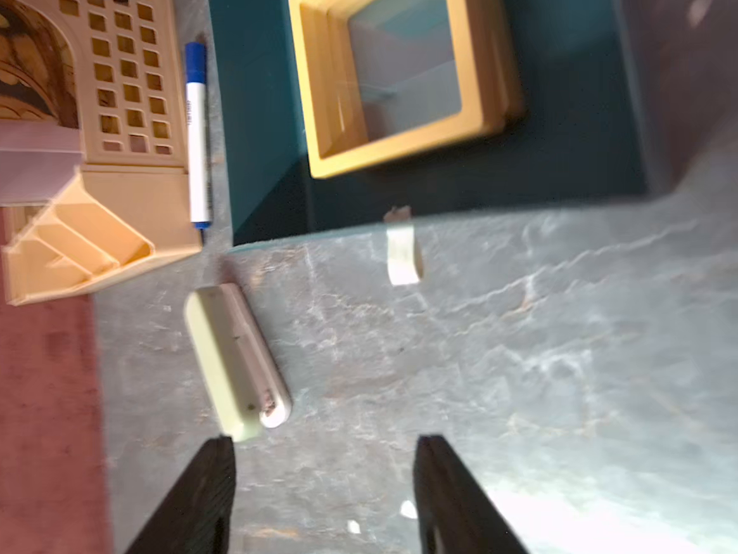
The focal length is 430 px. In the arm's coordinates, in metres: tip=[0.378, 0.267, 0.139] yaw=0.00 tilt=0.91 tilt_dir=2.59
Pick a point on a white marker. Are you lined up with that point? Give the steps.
White marker: pixel (196, 52)
Spot straight below the gripper: (539, 345)
Offset right in the picture ≈ -0.264 m
Offset up in the picture ≈ 0.171 m
Picture right, in the arm's axes = (cos(yaw), sin(yaw)) = (cos(0.00), sin(0.00)) = (1.000, 0.000)
Picture up, in the arm's axes = (-sin(yaw), cos(yaw)) = (0.000, 1.000)
Move = offset right × picture right + offset up × picture up = -0.264 × (1.000, 0.000) + 0.171 × (0.000, 1.000) = (-0.264, 0.171) m
New position = tip + move = (0.378, 0.267) + (-0.264, 0.171) = (0.114, 0.438) m
Length of the move = √((-0.264)² + 0.171²) = 0.315 m
Lined up (within 0.02 m)? 0.315 ≥ 0.02, so no
